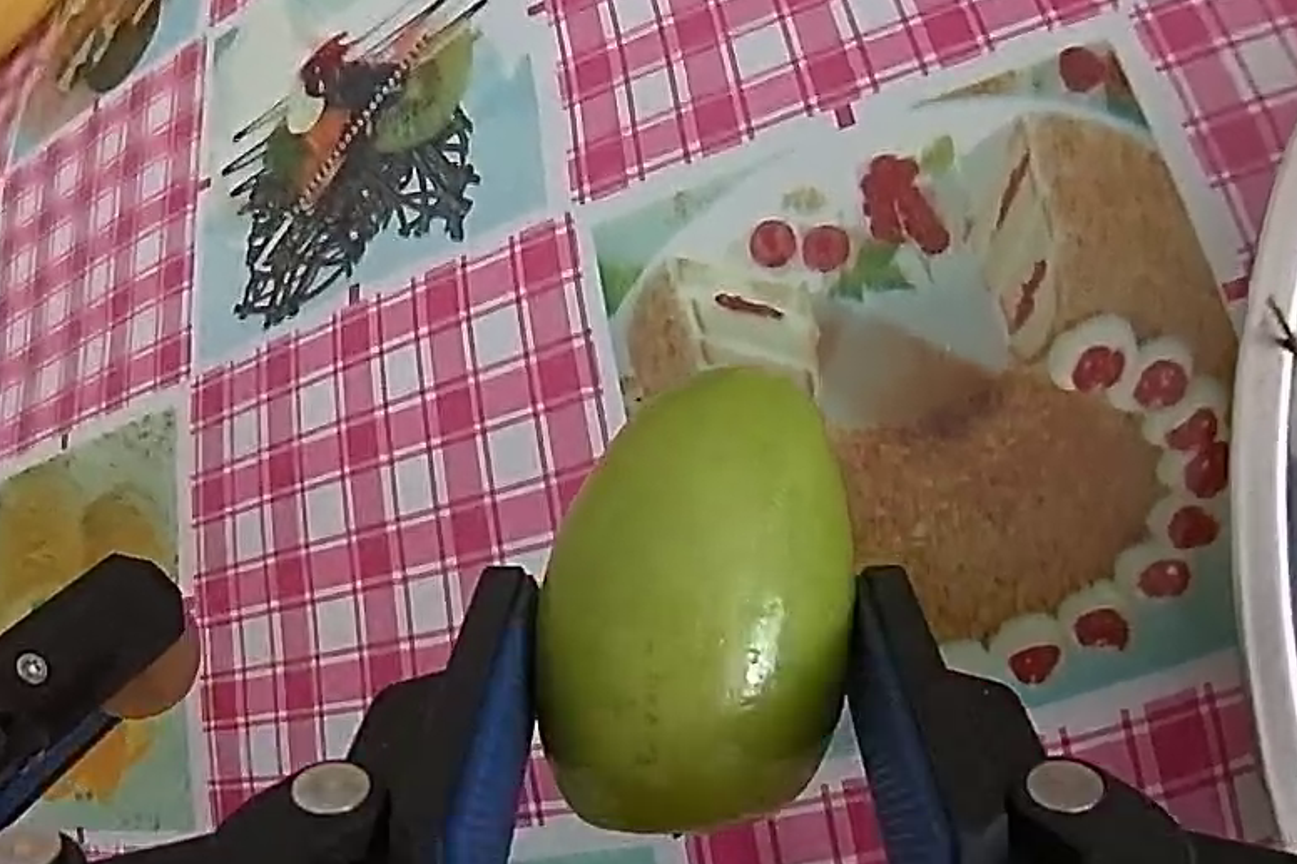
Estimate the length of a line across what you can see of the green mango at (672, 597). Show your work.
True span ≈ 3.5 cm
Opposite edges: (541, 591), (853, 606)
Apparent span = √((853 − 541)² + (606 − 591)²) = 312 px
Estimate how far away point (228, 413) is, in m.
0.25
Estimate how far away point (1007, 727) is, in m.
0.09
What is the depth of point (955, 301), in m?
0.18
